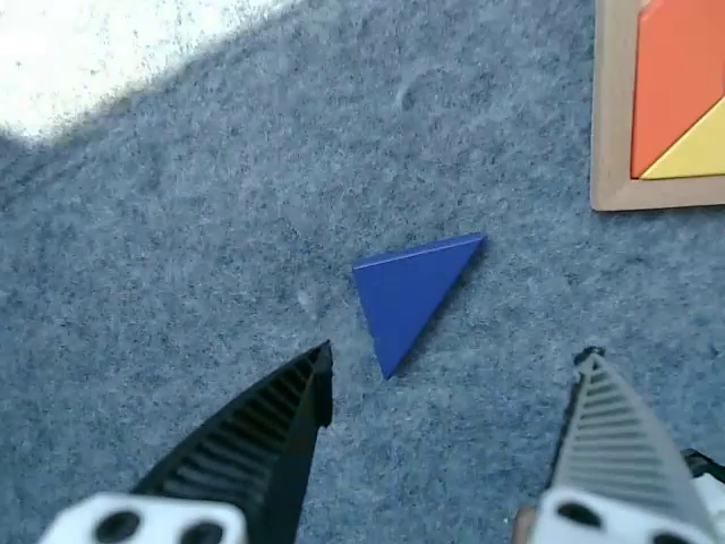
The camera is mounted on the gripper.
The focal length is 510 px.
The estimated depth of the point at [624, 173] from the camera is 0.164 m.
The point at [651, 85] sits 0.156 m from the camera.
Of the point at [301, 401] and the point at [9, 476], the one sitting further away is the point at [9, 476].
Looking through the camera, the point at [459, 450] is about 0.206 m away.
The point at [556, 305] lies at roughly 0.186 m from the camera.
